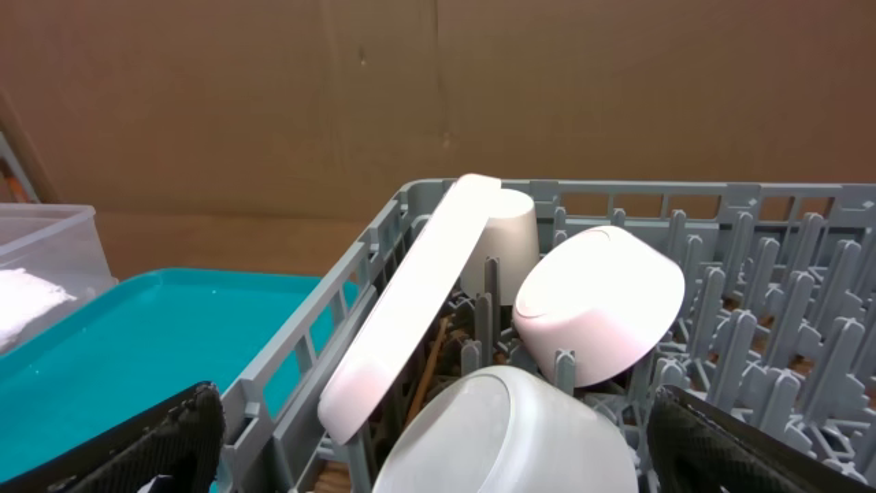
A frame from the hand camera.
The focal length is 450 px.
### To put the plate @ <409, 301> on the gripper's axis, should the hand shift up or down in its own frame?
down

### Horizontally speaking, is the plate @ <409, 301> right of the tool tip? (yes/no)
no

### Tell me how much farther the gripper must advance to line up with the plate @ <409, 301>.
about 10.1 cm

